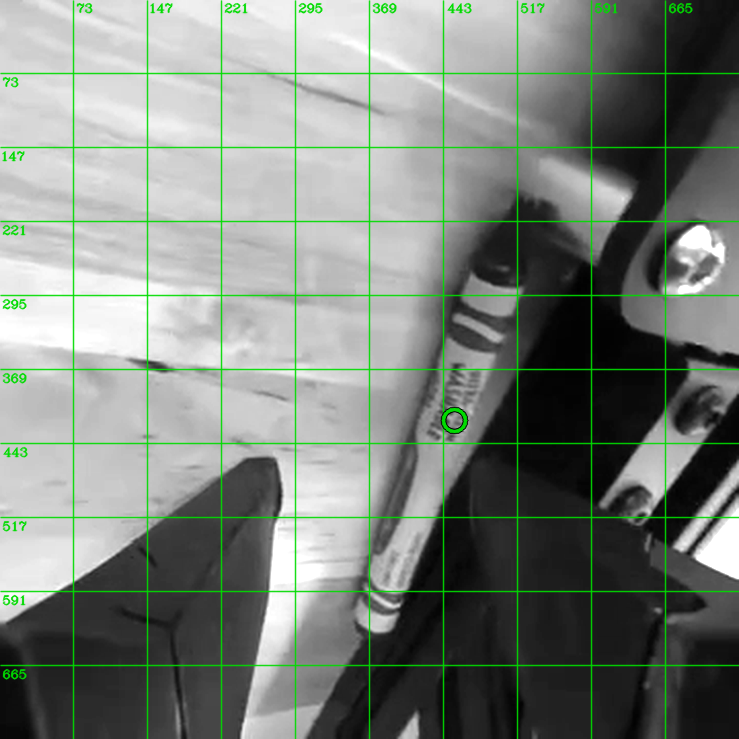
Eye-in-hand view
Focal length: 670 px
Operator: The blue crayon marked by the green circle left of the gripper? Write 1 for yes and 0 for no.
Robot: 0
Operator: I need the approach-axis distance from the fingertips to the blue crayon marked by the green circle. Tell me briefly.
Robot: 0.6 centimeters from the fingertips.
